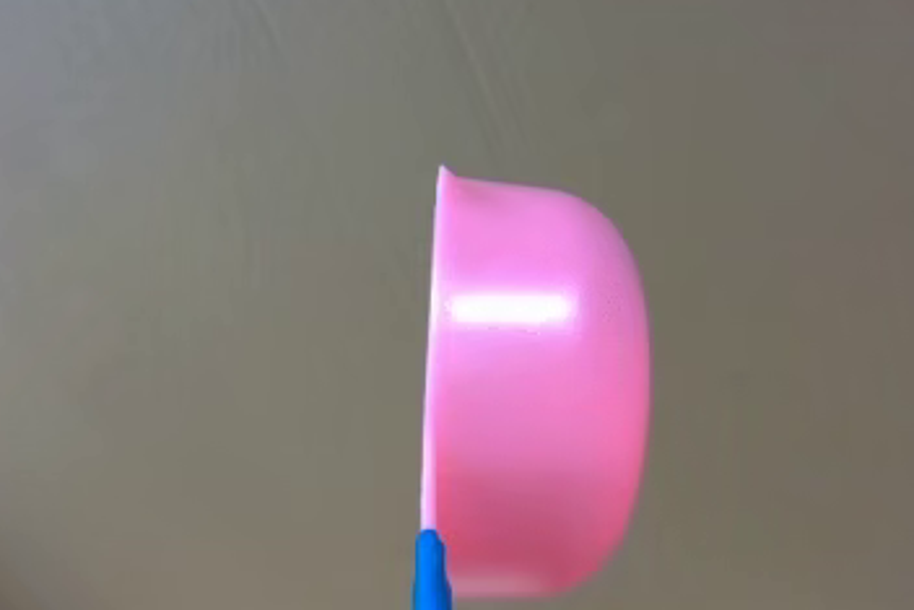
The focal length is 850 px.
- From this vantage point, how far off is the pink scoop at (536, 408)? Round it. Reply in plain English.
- In camera coordinates, the pink scoop at (536, 408) has a depth of 12 centimetres.
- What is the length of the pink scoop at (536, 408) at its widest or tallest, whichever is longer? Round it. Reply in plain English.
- Judging from the image, the pink scoop at (536, 408) is about 6 centimetres long.
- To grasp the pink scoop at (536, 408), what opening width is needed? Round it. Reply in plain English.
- The real width of the pink scoop at (536, 408) is roughly 3 centimetres.
